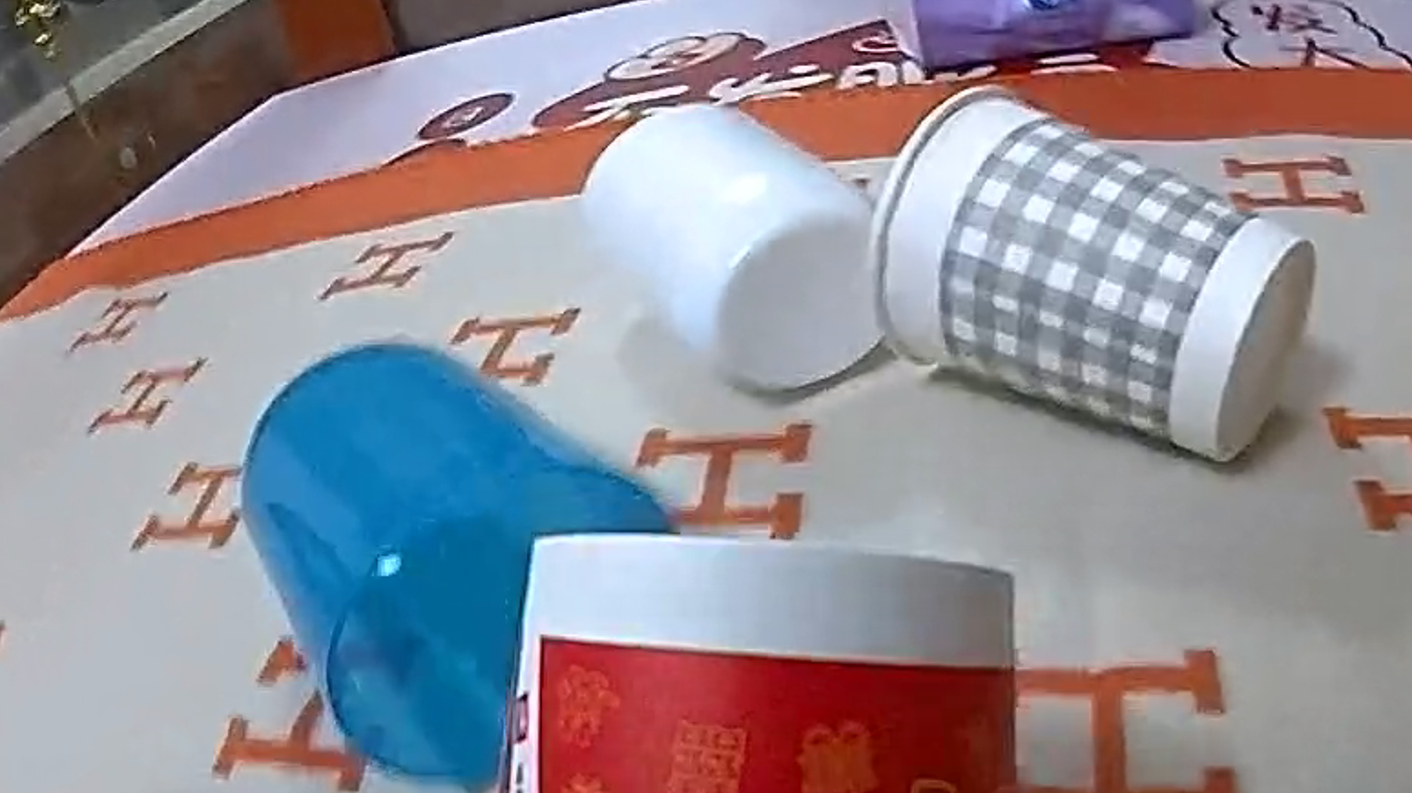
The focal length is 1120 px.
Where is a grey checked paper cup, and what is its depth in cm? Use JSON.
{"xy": [1037, 257], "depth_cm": 21.8}
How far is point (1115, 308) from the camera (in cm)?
21.0
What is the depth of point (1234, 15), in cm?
45.8
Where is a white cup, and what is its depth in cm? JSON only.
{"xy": [743, 232], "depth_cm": 25.7}
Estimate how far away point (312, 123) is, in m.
0.668
